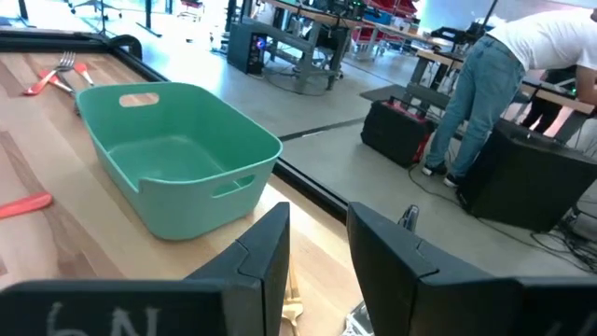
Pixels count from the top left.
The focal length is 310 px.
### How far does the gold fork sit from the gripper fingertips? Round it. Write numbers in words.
seven inches

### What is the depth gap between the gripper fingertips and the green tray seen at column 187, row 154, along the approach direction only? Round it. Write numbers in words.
ten inches

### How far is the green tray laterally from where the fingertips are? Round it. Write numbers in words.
six inches to the left

